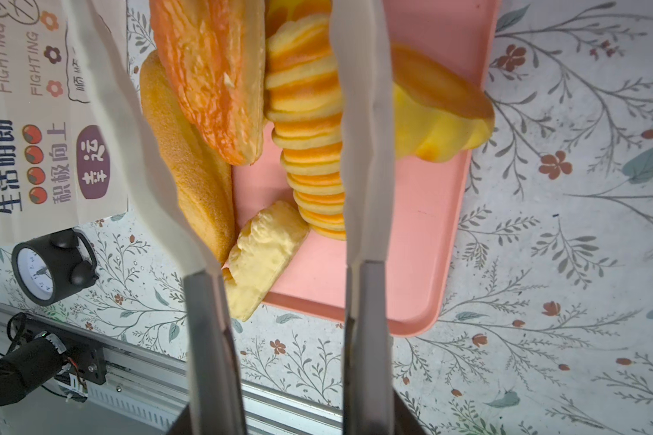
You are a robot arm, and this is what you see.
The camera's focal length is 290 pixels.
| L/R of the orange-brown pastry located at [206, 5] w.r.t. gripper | left |
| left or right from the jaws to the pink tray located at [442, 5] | right |
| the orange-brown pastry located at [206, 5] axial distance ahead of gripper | 11.5 centimetres |
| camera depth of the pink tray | 19.9 centimetres |
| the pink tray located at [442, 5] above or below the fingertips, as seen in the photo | above |
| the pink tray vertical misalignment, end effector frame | up: 12.3 centimetres |
